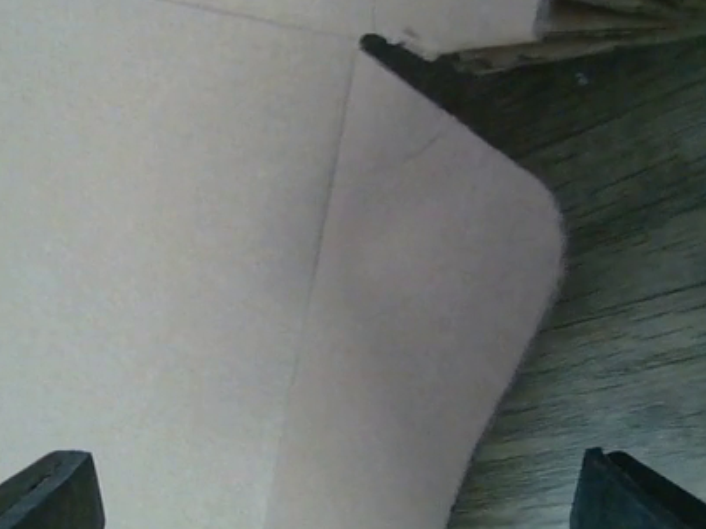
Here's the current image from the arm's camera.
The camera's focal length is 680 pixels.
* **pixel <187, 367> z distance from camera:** 19.1 cm
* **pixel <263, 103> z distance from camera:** 17.7 cm
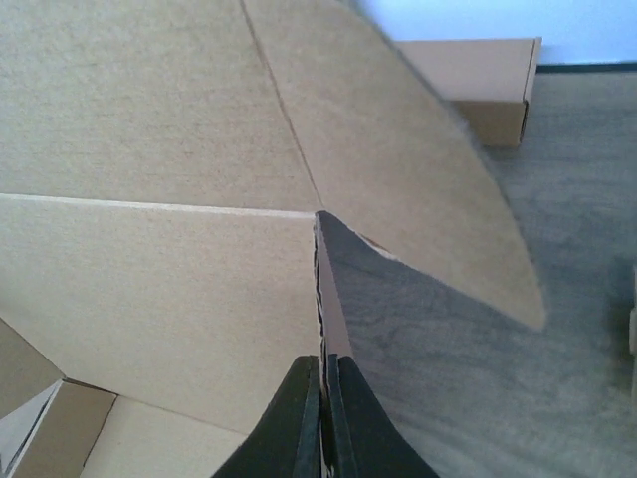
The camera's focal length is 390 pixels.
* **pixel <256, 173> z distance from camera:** 8.3 cm
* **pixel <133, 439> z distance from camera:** 26.1 cm
